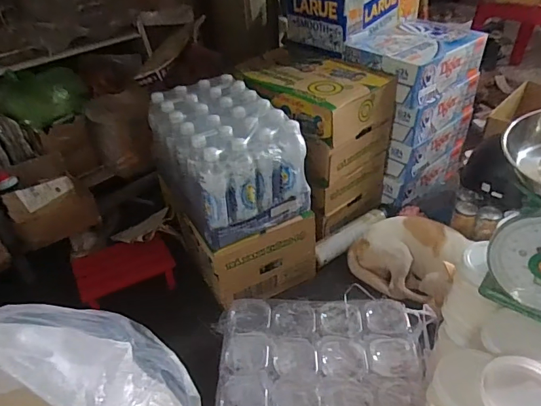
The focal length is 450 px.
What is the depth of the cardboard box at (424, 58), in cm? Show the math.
Opposite edges: (343, 52), (479, 69)
Physical span ≈ 40.4 cm
Apparent span = √((479 - 343)² + (69 - 52)²) = 137 px
Depth = focal length · physical span / apparent span = 450 · 40.4 / 137 = 132.7 cm
